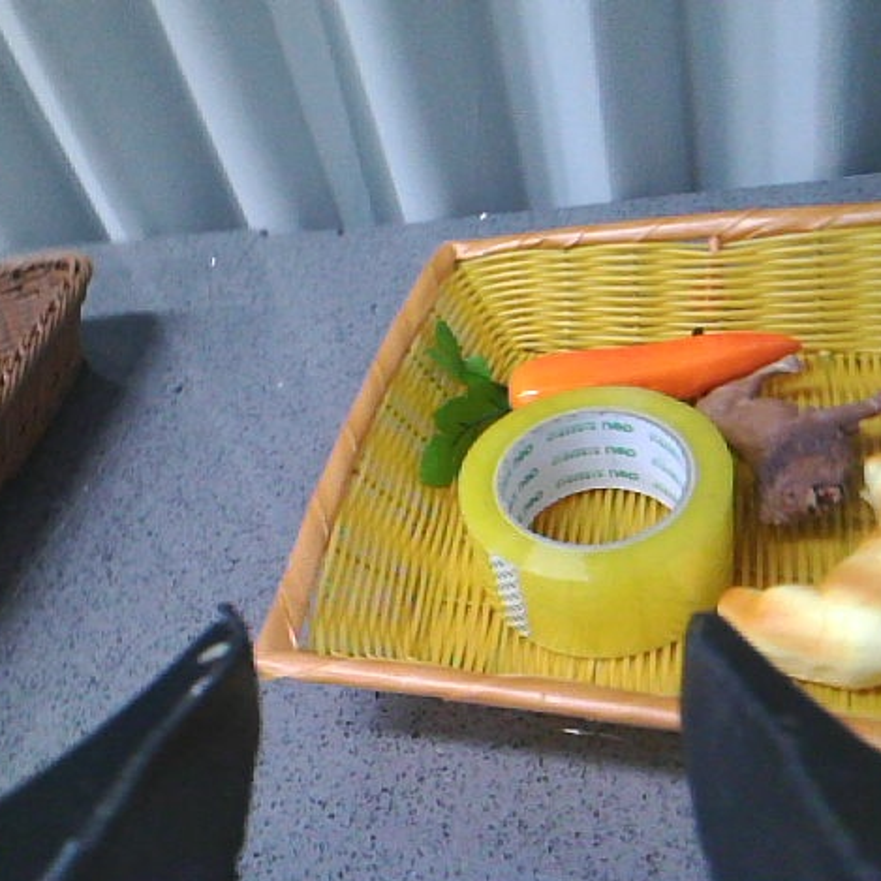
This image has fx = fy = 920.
Determine the physical width of the tape at (613, 600).
Answer: 4.0 in.
Distance between the tape at (613, 600) and the yellow basket at (384, 605) please
Answer: 3.9 in.
Find the depth of the yellow basket at (384, 605).
Answer: 15.0 in.
